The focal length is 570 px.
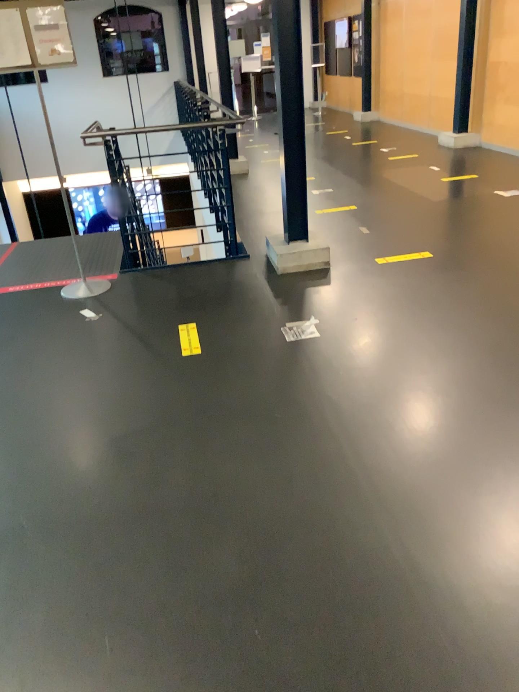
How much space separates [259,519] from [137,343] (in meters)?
1.55

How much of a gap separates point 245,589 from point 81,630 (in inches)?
18.2

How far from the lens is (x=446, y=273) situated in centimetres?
377

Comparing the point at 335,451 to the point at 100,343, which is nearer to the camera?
the point at 335,451

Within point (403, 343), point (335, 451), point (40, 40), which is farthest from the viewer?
point (40, 40)

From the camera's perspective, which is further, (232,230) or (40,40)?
(232,230)

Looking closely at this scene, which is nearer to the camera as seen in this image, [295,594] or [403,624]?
[403,624]

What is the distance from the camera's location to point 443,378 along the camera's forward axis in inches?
102

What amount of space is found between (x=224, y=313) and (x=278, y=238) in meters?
1.37

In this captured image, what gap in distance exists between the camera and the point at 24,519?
200 centimetres

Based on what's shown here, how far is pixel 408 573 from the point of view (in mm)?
1661

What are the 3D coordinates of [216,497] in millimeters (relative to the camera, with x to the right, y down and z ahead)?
(-148, 559, 2016)

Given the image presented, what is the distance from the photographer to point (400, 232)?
468 cm

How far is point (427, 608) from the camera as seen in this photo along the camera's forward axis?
1.55m

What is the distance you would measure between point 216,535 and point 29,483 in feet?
2.62

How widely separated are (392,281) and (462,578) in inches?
93.2

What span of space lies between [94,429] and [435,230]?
329cm

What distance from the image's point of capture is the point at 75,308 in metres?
3.74

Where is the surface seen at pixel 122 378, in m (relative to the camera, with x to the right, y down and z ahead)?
(-0.68, 0.20, 2.83)

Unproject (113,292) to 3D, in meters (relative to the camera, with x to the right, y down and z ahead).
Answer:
(-1.00, -0.32, 3.96)

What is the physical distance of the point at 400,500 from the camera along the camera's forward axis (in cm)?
193

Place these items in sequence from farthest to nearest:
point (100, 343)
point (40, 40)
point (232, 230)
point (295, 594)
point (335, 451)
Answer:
point (232, 230) → point (40, 40) → point (100, 343) → point (335, 451) → point (295, 594)

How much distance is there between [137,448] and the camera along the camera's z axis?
2.31 metres
